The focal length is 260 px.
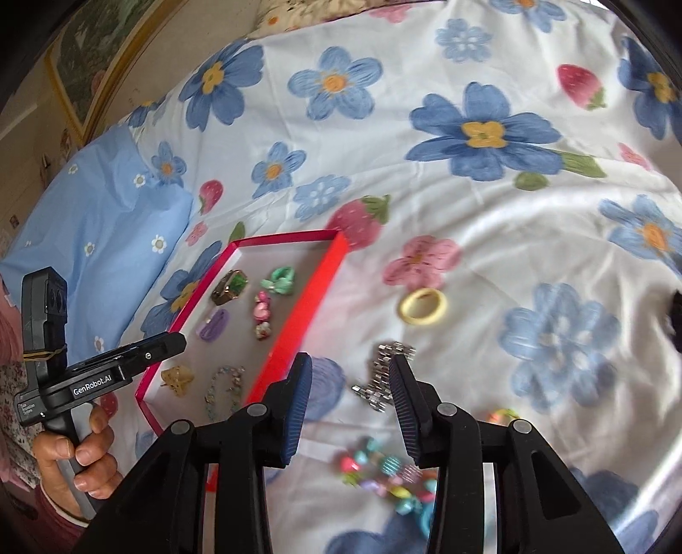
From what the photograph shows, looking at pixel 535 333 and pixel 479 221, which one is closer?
pixel 535 333

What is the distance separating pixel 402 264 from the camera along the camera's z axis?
26.1 centimetres

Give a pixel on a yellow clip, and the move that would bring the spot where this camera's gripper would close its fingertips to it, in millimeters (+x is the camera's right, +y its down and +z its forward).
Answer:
(177, 379), offset (-196, 65, 117)

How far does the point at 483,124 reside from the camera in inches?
13.17

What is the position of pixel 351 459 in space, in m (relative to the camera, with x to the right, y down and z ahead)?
(0.004, 0.111, 0.149)

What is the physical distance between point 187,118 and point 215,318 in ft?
1.76

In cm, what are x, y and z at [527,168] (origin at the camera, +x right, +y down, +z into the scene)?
(24.9, -17.0, 26.7)

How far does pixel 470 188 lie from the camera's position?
277 mm

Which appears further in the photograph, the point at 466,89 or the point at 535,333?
the point at 466,89

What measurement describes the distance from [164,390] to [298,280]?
0.23 m

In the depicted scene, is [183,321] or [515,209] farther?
[183,321]

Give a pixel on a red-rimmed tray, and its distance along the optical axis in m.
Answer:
(299, 324), 0.224 m

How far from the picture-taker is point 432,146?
0.37 m

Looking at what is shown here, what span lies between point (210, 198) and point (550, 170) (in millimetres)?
727

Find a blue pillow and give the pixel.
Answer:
[98, 239]

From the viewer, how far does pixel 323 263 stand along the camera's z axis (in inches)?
9.69

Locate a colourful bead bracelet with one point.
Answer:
[384, 473]

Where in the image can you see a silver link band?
(384, 379)

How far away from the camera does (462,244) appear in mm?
235

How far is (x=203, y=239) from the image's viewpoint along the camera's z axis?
0.53 meters

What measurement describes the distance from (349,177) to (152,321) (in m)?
0.46

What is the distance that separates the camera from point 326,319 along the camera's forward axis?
24.3 centimetres

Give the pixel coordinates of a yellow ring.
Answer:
(423,307)
